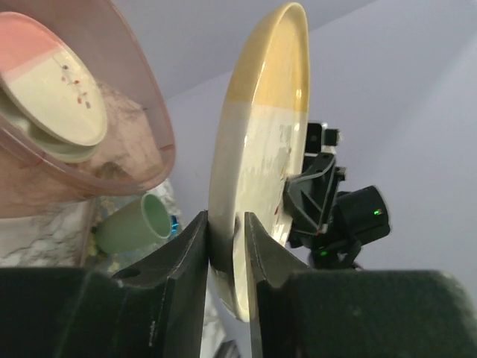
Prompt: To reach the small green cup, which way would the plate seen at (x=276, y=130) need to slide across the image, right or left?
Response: left

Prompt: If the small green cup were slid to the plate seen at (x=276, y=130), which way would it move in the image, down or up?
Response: up

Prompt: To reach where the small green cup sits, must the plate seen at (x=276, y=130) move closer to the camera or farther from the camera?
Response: farther

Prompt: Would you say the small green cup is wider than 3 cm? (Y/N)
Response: Y

